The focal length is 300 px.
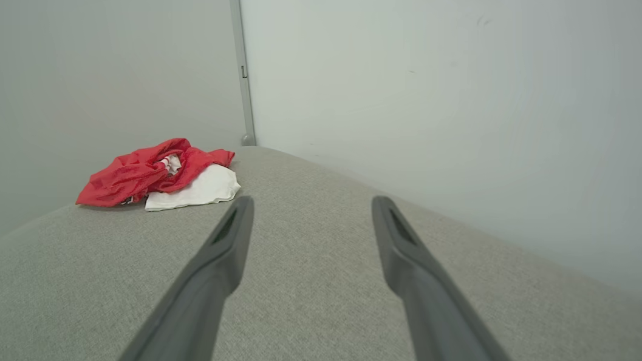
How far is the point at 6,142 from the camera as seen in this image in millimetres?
548

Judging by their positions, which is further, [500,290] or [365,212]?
[365,212]

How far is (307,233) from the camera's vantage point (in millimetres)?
368

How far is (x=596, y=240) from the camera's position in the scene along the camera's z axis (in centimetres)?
46.7

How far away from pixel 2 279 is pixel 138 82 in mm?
540

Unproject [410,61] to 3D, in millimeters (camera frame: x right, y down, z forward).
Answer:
(172, -230, 584)

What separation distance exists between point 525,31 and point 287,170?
0.432 meters

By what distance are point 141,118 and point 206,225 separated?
20.56 inches

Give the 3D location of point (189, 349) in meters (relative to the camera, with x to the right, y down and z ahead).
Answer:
(-0.028, 0.036, 0.060)

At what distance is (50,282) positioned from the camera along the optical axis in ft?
0.994

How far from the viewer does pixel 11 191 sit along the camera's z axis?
1.876 feet

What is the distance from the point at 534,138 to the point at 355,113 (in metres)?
0.360

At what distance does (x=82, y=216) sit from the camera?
1.340 ft

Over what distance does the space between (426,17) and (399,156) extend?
27.1cm

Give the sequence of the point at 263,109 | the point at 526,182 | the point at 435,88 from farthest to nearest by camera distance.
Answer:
the point at 263,109
the point at 435,88
the point at 526,182

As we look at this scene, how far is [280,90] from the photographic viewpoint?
0.868 m

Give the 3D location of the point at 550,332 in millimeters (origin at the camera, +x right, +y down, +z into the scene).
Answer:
(206, 136, 262)

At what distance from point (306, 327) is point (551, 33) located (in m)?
0.515

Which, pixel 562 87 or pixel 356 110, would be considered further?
pixel 356 110

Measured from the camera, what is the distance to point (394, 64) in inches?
23.87

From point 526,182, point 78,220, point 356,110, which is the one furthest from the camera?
point 356,110

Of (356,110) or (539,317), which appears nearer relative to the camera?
(539,317)

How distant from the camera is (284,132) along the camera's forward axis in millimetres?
921
